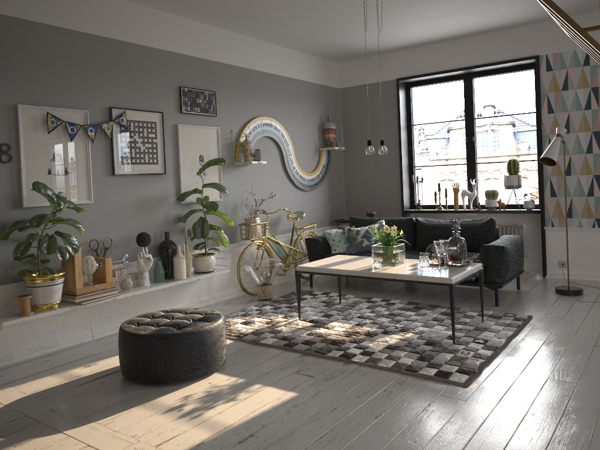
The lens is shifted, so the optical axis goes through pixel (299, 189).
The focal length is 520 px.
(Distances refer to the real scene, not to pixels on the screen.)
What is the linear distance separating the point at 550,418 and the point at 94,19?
447cm

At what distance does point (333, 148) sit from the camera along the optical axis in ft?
23.4

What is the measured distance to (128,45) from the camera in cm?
479

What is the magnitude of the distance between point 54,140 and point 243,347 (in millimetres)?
2242

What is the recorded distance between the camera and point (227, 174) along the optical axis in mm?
5800

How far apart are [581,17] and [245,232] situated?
14.7 ft

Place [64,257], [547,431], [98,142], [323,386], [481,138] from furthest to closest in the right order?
[481,138] → [98,142] → [64,257] → [323,386] → [547,431]

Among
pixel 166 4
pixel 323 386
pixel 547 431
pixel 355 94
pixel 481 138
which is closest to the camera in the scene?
pixel 547 431

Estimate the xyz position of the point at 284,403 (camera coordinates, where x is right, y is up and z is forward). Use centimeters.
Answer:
(-9, -123, 298)

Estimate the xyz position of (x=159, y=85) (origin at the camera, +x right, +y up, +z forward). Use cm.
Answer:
(-138, 102, 506)

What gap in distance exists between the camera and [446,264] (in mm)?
4386

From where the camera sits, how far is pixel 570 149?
5.96 metres

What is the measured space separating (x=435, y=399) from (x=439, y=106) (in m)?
37.8

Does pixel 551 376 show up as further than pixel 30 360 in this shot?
No

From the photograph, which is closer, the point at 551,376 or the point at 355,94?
the point at 551,376

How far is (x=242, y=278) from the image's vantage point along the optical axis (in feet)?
19.5

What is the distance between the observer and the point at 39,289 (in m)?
3.79

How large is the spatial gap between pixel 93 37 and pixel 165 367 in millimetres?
2890

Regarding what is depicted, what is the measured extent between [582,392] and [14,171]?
4120mm

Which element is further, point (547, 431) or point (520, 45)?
point (520, 45)

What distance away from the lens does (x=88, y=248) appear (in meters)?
4.42

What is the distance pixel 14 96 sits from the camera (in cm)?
396

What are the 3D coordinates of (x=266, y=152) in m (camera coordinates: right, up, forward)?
(-0.41, 0.46, 6.36)
